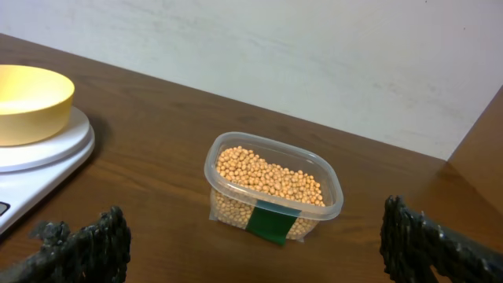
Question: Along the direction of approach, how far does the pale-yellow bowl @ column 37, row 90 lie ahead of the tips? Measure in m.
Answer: Looks like 0.239 metres.

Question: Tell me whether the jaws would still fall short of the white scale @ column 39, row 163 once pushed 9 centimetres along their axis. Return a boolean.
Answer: True

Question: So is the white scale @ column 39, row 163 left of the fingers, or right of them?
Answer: Left for the white scale @ column 39, row 163.

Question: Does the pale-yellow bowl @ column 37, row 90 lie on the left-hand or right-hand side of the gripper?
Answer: Left, I think.

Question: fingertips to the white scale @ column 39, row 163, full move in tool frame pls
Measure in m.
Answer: The gripper should go 0.219 metres to the left, 0.060 metres down and 0.155 metres forward.

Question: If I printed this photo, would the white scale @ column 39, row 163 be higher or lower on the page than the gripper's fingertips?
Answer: The white scale @ column 39, row 163 is higher in the photo.

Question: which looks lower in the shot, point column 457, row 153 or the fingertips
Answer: In the shot, the fingertips appear lower than point column 457, row 153.

